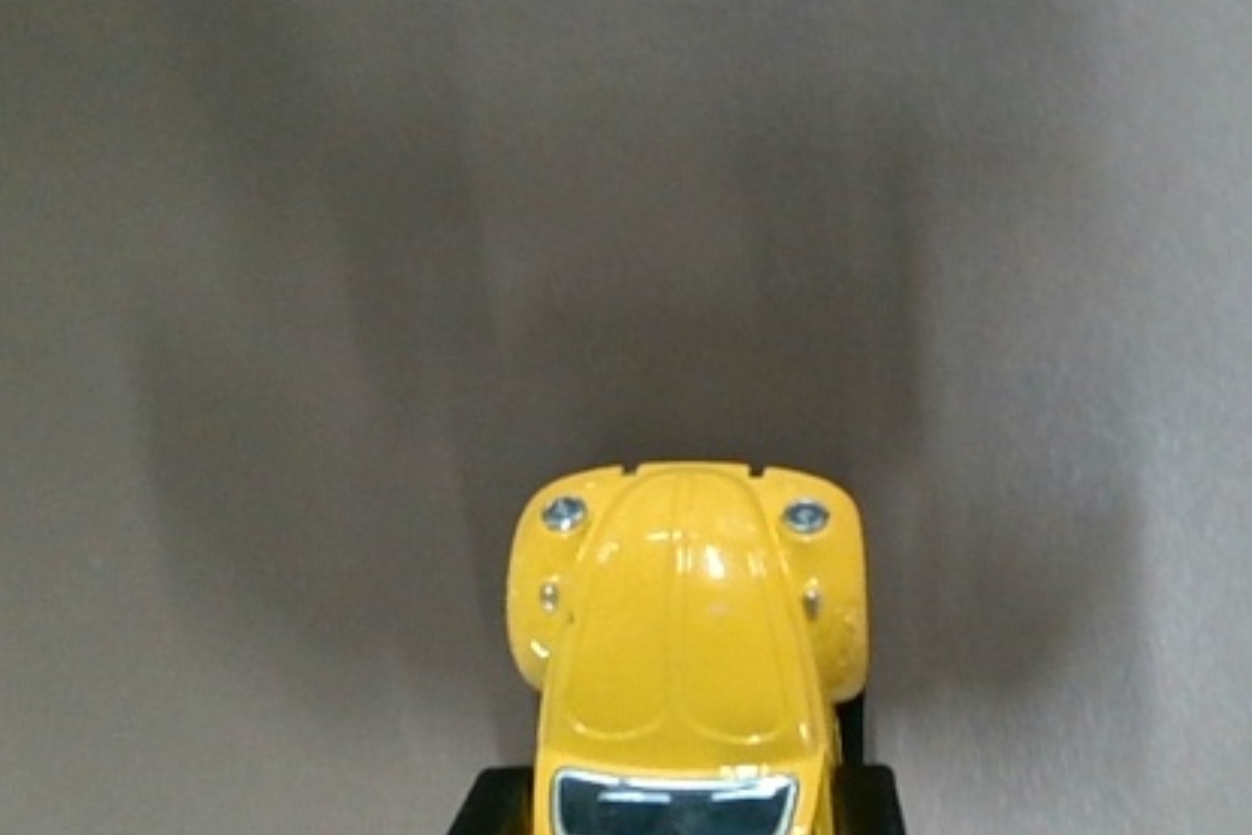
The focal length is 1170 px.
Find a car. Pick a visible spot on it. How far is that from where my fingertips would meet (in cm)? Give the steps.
Where the fingertips would meet: pixel (687, 821), depth ≈ 16.4 cm
Car: pixel (677, 827), depth ≈ 12.7 cm
Forward = object depth - fingertip depth = 12.7 - 16.4 = -3.7 cm
Right of the fingertips ≈ 0.1 cm
Down from the fingertips ≈ -1.3 cm
Distance = √(forward² + right² + down²) = √((-3.7)² + 0.1² + (-1.3)²) = 3.9 cm
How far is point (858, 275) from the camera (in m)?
0.156
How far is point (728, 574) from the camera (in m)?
0.134
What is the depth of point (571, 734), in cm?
13.1
